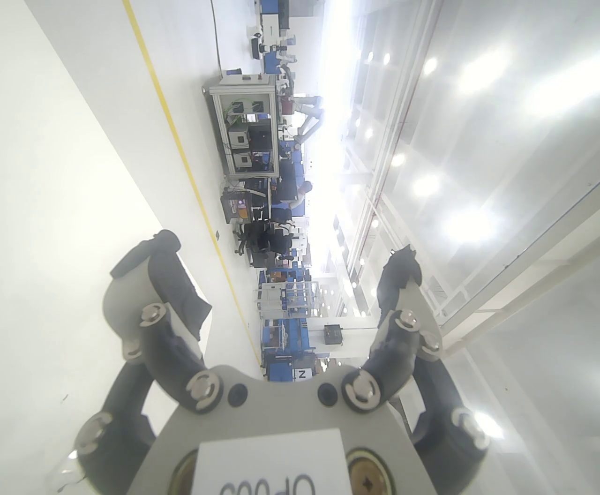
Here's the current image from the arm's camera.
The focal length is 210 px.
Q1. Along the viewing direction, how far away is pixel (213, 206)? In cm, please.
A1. approx. 273.7 cm

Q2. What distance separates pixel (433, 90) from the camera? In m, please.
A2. approx. 3.722 m

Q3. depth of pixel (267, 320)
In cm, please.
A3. approx. 591.4 cm

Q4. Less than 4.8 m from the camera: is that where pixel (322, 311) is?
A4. no

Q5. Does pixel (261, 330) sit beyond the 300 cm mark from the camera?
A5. yes

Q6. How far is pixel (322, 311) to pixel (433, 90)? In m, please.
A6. approx. 5.936 m

